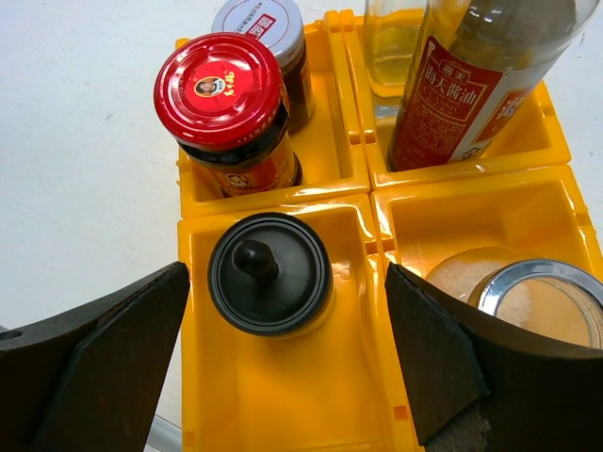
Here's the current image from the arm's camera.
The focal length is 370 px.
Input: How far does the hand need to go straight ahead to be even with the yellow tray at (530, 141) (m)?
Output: 0.114
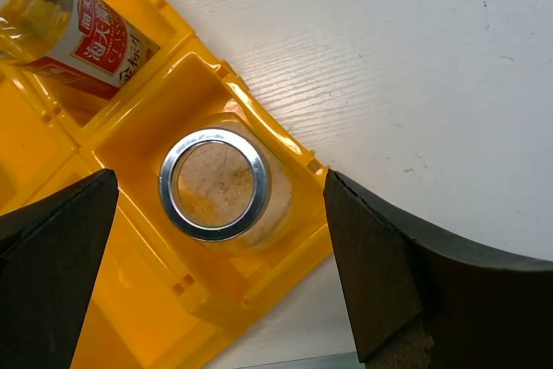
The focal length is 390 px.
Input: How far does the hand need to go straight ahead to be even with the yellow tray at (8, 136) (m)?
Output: 0.158
